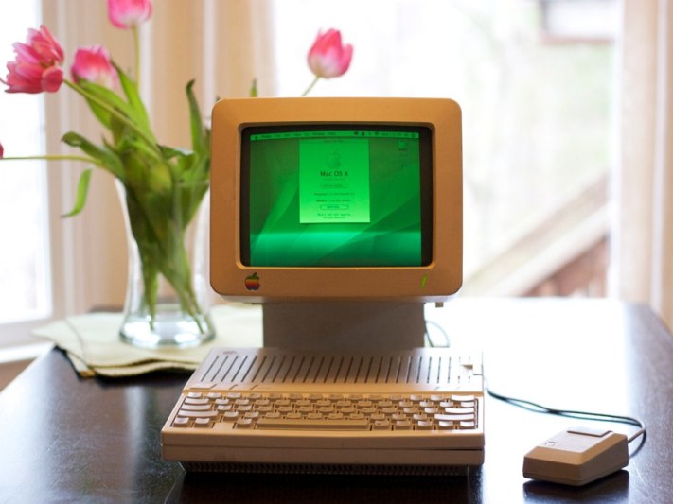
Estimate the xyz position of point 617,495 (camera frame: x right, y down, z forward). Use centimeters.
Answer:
(26, 23, 91)

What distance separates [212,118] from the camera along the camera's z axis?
44.0 inches

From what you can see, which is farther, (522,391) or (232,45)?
(232,45)

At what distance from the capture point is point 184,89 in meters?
2.26

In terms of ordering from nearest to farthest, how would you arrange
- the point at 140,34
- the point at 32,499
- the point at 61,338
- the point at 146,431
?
the point at 32,499 < the point at 146,431 < the point at 61,338 < the point at 140,34

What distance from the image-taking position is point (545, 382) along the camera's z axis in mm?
1296

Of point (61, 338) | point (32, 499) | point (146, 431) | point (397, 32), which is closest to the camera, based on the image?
point (32, 499)

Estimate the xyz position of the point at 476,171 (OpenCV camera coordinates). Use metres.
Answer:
(0.46, -0.26, 3.18)

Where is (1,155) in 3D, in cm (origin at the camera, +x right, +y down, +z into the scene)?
(-44, -13, 128)

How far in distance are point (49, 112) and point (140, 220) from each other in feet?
3.23

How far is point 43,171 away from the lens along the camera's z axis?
233 cm

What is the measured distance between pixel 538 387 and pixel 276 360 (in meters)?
0.36

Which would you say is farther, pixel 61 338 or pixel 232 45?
pixel 232 45

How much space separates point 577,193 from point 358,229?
2.38 m

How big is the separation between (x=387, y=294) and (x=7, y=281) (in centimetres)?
149

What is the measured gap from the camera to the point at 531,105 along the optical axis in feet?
10.6

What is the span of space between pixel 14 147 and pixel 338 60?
117 centimetres

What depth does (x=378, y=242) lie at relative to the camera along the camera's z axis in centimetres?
112

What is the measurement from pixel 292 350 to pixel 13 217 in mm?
1359

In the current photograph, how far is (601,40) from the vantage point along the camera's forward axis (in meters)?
3.23

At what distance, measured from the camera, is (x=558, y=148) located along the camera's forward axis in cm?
328

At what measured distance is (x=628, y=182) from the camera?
2.28 metres

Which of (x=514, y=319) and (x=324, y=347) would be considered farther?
(x=514, y=319)
